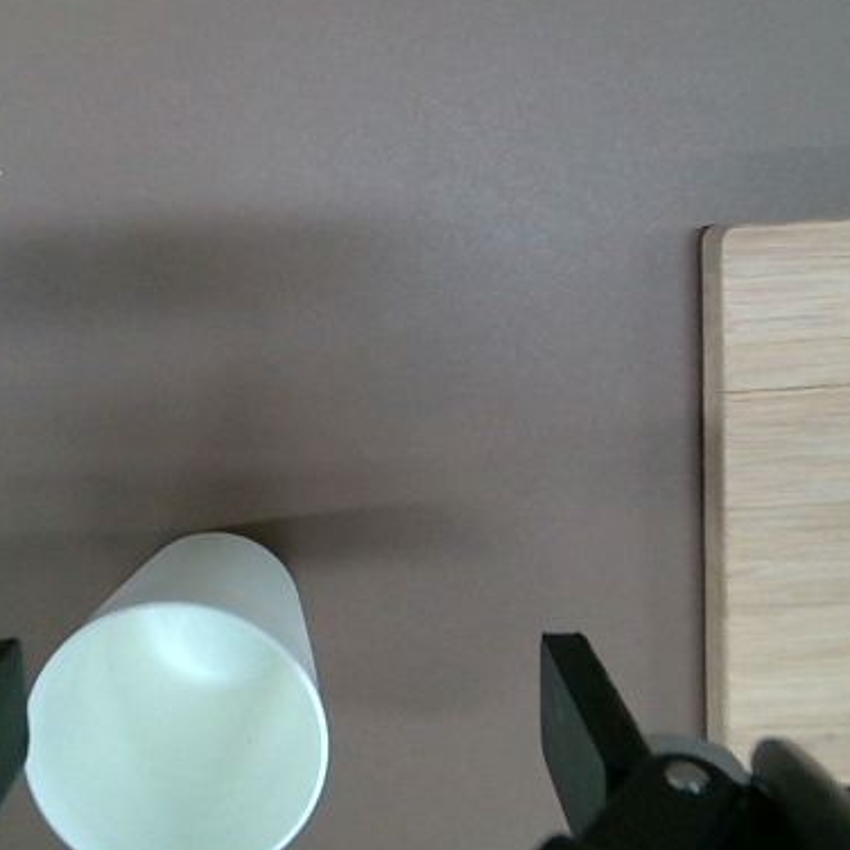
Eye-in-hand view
Q: How far does the hand have to reach forward to get level with the wooden cutting board at pixel 839,326 (cm)? Number only.
A: 11.0
Q: Lateral offset direction of the wooden cutting board at pixel 839,326 relative to the TCP: left or right?
A: right
Q: Fingertips to the cup at pixel 177,713, what's the distance (cm)? Number only.
A: 13.6
Q: which way in the cam pic up or down so the jaws face the wooden cutting board at pixel 839,326
A: up
